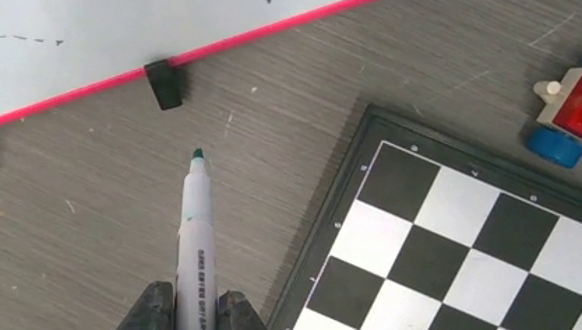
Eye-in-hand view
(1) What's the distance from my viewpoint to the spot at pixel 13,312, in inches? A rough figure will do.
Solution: 15 inches or so.
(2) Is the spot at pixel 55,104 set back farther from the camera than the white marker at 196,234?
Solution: Yes
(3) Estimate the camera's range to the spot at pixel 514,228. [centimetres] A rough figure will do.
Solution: Roughly 35 centimetres from the viewpoint.
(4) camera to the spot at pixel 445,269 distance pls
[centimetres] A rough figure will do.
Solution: Looks like 36 centimetres.
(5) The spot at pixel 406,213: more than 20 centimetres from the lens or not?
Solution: Yes
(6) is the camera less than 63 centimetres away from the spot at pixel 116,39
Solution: Yes
